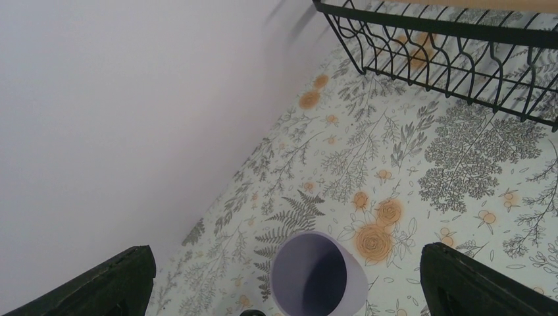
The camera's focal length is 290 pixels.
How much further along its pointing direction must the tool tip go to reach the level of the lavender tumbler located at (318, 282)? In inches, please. 6.3
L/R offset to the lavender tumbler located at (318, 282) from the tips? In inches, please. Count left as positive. -1.6
